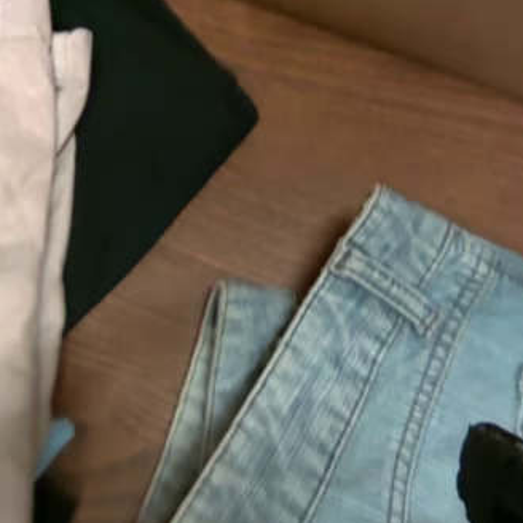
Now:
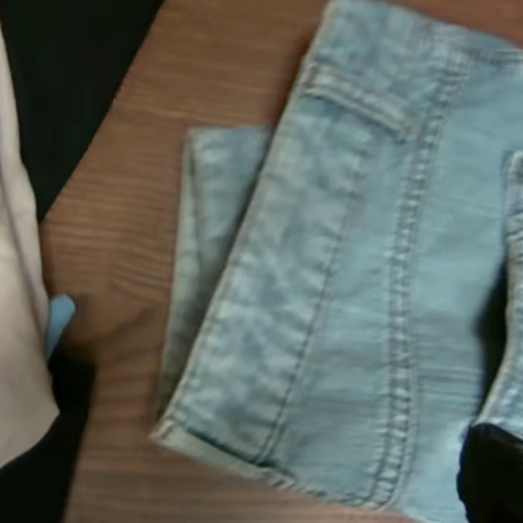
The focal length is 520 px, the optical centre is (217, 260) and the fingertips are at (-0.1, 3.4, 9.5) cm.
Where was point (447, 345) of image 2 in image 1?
out of view
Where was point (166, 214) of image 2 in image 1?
[184, 357]
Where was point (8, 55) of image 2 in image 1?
[75, 178]
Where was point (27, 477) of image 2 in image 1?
out of view
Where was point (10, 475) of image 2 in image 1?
out of view
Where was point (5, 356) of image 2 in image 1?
out of view
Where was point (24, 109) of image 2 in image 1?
[77, 229]
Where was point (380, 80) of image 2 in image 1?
[406, 274]
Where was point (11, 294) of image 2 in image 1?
[18, 410]
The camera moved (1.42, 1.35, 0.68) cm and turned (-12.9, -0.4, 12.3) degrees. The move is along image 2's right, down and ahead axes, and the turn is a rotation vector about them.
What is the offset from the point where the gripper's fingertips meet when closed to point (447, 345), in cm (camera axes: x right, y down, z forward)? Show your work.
In image 1: out of view, so can't triangulate
Depth ≈ 23.2 cm
Right of the camera = (x - centre x) * depth / focal length = (447 - 217) * 23.2 / 520 = 10.3 cm
Down from the camera = (y - centre y) * depth / focal length = (345 - 260) * 23.2 / 520 = 3.8 cm
Offset = (right, down, depth) - fingertips = (10.3, 3.8, 23.2) - (-0.1, 3.4, 9.5) = (10.4, 0.4, 13.7) cm
Would the fingertips close on that exact spot? no
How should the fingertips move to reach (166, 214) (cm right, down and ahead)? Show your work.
In image 1: (184, 357)
Lens distortion: small
Corrected for the turn = (184, 357) rotated by (12.9, 0.4, -12.3) degrees = (197, 244)
Shift in x = 197 - 166 = 31 px
Pixels from centre = 197 - 217 = -20 px
Depth = (focal length * move right - pixels from centre * move ahead) / shift = (520 * 1.42 - (-20) * 0.68) / 31 = (738.4 - (-13.6)) / 31 = 752 / 31 = 24.3 cm
Right of the camera = (x - centre x) * depth / focal length = (166 - 217) * 24.3 / 520 = -2.4 cm
Down from the camera = (y - centre y) * depth / focal length = (214 - 260) * 24.3 / 520 = -2.1 cm
Offset = (right, down, depth) - fingertips = (-2.4, -2.1, 24.3) - (-0.1, 3.4, 9.5) = (-2.3, -5.5, 14.8) cm
Would the fingertips close on that exact spot? no
